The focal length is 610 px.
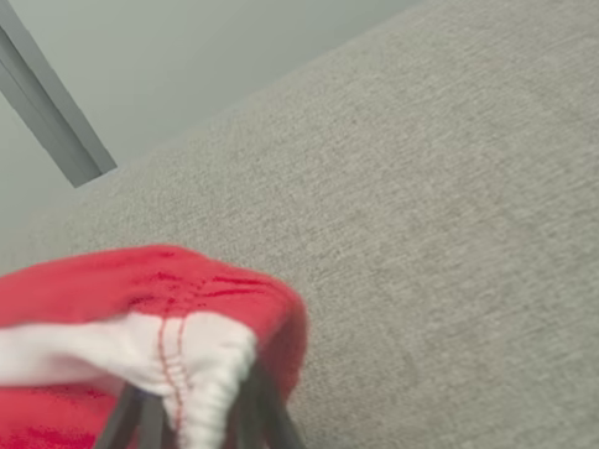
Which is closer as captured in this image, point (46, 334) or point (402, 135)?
point (46, 334)

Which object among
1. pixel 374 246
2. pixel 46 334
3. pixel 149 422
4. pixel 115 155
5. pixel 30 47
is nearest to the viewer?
pixel 149 422

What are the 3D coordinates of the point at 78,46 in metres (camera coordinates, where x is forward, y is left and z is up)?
(0.562, 0.202, 0.163)

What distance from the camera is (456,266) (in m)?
0.150

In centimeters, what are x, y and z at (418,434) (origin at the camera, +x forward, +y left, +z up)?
(11.7, -2.3, -4.0)

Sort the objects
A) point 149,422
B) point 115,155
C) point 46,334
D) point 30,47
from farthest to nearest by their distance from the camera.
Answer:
point 115,155 > point 30,47 > point 46,334 > point 149,422

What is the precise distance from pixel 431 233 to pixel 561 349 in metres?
0.048

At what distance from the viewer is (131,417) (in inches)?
3.26

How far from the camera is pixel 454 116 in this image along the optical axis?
8.06 inches

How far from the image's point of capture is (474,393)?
12.0 centimetres

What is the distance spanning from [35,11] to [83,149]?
141mm

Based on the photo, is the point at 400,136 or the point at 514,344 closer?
the point at 514,344

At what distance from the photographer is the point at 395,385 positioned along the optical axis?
0.128m

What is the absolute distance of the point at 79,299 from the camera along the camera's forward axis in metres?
0.108

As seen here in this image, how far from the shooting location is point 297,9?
58.8 cm

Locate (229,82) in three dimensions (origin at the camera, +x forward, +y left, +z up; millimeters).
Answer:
(609, 69, 134)

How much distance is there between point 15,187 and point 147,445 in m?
0.628

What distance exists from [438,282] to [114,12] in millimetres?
495

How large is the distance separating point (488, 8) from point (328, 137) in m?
0.089

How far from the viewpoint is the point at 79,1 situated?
1.787 feet

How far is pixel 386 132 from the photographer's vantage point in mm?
214

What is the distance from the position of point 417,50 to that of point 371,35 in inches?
1.88

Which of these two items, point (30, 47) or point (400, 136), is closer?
point (400, 136)
